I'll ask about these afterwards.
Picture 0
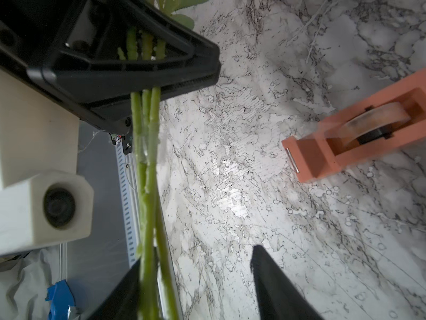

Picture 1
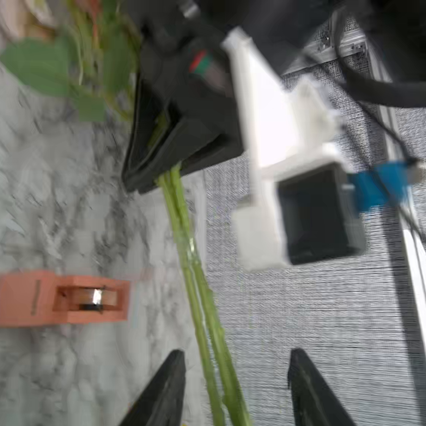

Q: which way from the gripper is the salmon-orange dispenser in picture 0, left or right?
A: right
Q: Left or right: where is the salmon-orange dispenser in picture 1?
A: left
